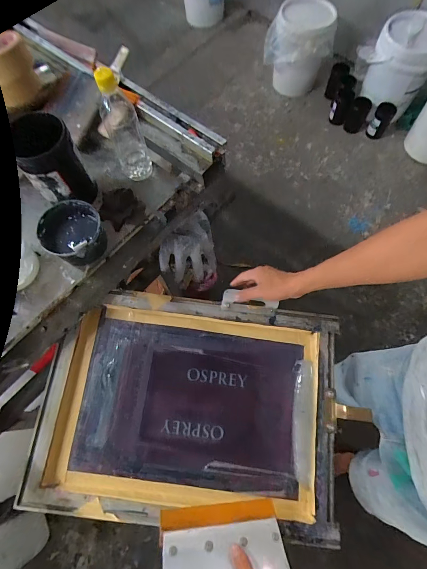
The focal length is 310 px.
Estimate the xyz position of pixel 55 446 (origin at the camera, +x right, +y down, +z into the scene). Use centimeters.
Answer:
(-30.8, 31.6, 59.6)

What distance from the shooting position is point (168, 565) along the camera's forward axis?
45.2 cm

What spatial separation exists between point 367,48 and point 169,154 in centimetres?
163.5

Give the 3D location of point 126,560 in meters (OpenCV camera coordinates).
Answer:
(-0.309, 0.984, 1.087)

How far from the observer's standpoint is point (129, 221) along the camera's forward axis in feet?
2.033

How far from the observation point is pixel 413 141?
156.9 cm

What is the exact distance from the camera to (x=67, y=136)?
20.64 inches

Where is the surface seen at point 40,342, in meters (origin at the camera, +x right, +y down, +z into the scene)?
(-0.341, 0.114, 0.602)

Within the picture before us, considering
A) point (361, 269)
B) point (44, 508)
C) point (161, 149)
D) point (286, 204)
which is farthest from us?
point (286, 204)

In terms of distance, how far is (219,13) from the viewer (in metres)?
1.710

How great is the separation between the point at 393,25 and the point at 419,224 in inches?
60.51

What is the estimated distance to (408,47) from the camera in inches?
53.02

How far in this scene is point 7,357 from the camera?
572 mm

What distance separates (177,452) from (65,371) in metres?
0.282

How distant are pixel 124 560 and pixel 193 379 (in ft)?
3.057

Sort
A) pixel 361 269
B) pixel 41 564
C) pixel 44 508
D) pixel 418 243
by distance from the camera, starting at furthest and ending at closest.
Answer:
pixel 41 564
pixel 44 508
pixel 361 269
pixel 418 243

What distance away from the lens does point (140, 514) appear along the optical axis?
55.4cm

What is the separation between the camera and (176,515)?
0.506 meters

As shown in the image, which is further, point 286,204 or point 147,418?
point 286,204

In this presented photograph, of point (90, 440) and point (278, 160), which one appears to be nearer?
point (90, 440)

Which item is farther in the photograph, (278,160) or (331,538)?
(278,160)

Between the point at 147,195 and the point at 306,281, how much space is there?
364 millimetres

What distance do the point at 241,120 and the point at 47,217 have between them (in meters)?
1.421
